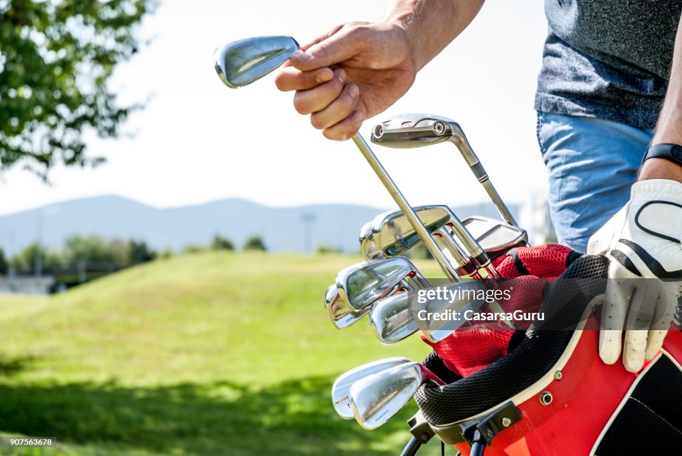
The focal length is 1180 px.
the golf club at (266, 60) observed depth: 131 centimetres.
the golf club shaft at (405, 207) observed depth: 136 centimetres.
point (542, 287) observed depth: 131 centimetres.
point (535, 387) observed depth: 126 centimetres.
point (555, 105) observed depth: 167 centimetres.
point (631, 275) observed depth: 122 centimetres.
